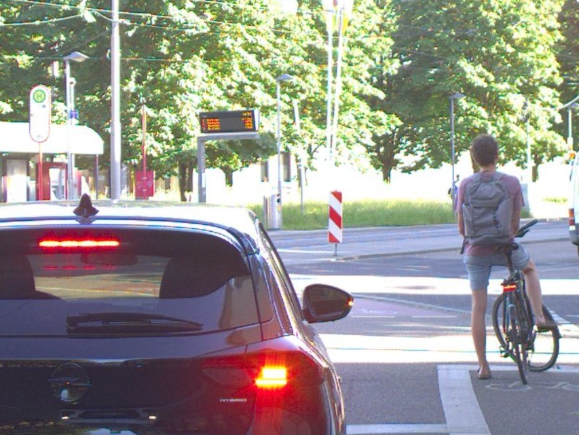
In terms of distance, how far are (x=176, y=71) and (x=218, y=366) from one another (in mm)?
71332

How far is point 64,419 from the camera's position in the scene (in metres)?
6.91

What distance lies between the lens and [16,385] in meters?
6.92

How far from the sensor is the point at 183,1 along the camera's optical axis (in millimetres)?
74477

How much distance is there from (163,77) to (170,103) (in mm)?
1192

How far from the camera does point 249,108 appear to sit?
253 ft

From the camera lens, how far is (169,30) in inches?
3030

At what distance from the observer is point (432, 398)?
1644 cm

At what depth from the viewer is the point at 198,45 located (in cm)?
7613

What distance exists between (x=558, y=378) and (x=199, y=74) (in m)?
57.8

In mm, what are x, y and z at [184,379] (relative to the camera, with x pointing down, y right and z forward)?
(480, -314, 6941)

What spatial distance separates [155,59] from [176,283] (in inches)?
2709

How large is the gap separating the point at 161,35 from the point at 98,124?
1453 cm

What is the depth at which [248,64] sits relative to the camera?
261 feet

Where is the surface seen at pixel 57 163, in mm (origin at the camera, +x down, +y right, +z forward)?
(-1464, -6350, 63423)

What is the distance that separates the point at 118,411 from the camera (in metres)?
6.90

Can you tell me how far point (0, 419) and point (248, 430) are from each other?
2.44ft

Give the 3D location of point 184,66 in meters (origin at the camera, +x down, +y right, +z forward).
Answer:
(-4.88, -3.44, 75.91)
